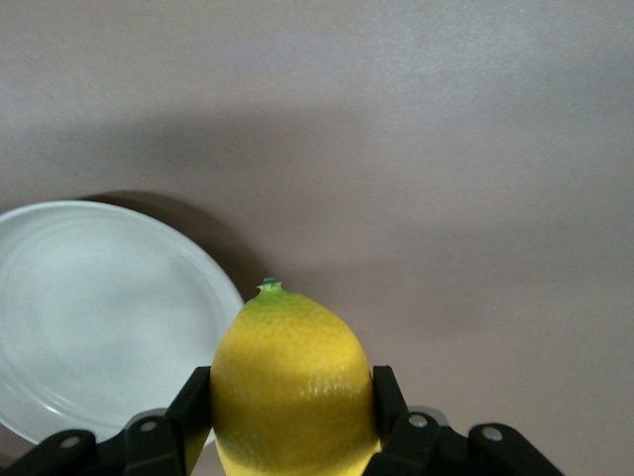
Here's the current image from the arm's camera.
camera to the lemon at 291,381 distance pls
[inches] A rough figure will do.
5

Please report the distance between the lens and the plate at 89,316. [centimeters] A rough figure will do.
26

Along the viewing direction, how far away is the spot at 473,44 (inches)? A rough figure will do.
8

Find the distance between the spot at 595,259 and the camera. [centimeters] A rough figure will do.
25

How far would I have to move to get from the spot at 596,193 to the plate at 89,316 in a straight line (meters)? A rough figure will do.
0.34

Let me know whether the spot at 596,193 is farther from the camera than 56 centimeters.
no

